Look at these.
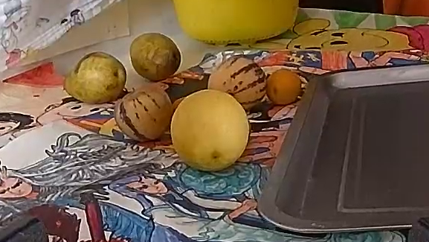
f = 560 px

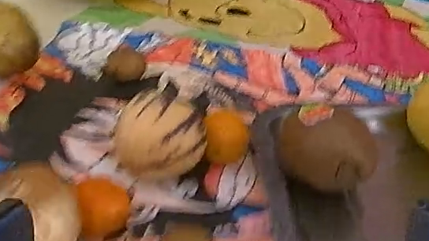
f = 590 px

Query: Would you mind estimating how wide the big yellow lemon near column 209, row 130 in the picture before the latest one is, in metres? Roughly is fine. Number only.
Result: 0.05
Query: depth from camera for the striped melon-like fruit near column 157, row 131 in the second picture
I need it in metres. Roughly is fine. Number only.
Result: 0.31
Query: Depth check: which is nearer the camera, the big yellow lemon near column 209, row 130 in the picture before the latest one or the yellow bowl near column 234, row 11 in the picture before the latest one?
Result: big yellow lemon
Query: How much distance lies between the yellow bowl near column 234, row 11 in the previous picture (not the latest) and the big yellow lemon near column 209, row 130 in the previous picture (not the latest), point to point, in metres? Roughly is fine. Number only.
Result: 0.37
